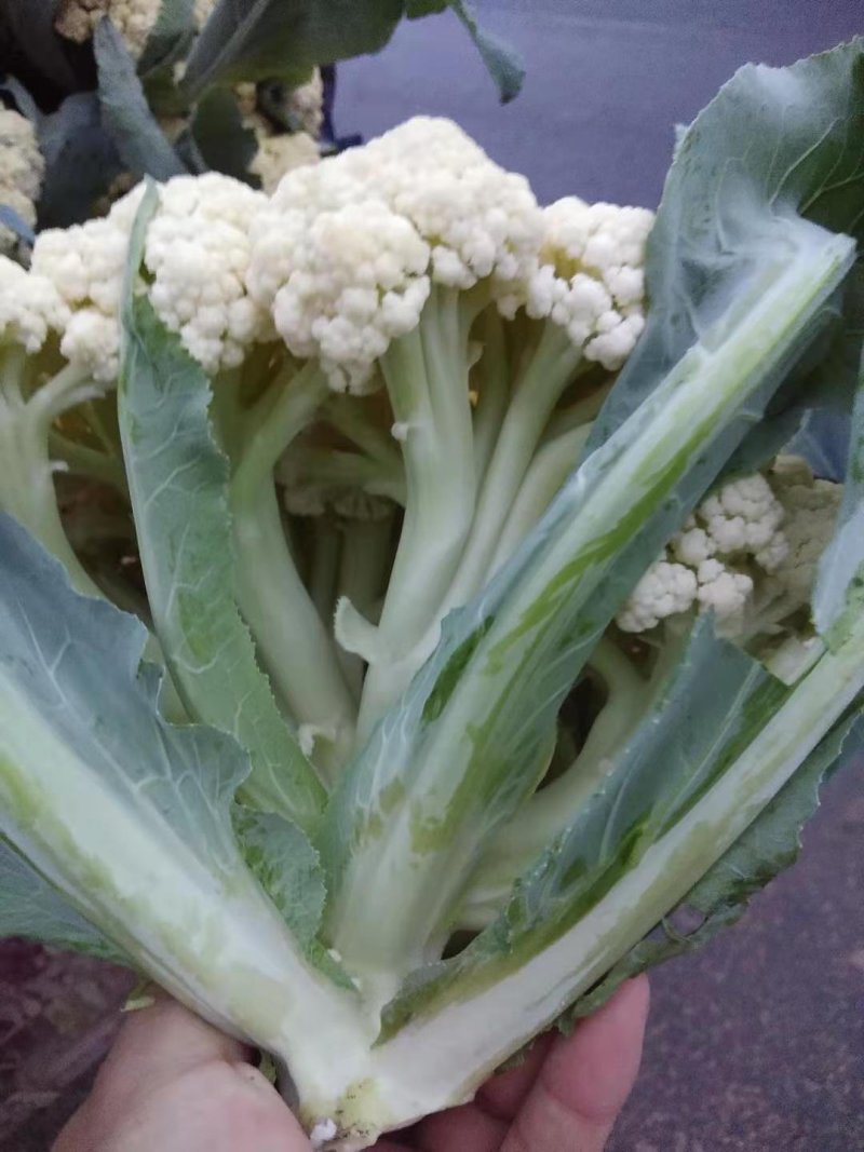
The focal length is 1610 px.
the pale green stalk located at column 427, row 477 grasp width (cm): 1.8
estimated width of the thick stalk located at column 556, row 611 (cm): 2.5
